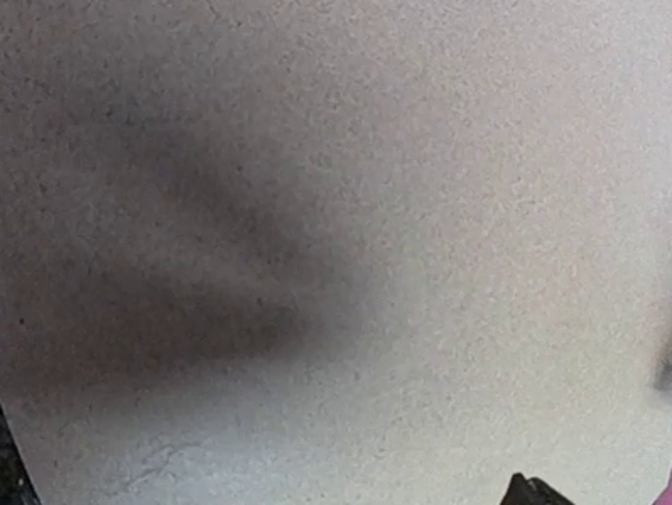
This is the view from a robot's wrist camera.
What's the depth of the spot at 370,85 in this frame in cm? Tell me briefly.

About 11.7 cm.

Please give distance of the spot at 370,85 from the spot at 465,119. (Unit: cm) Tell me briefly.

My estimate is 3.1 cm.

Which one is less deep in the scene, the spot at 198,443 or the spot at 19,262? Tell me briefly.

I'd say the spot at 19,262.

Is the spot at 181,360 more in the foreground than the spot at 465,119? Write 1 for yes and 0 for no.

1

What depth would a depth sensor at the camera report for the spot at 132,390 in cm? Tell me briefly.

9.8 cm from the camera.

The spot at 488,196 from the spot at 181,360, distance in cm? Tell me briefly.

It comes to 8.7 cm.

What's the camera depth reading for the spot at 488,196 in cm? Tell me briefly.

About 14.6 cm from the camera.

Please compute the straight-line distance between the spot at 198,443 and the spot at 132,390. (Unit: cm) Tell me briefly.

Close to 1.9 cm.

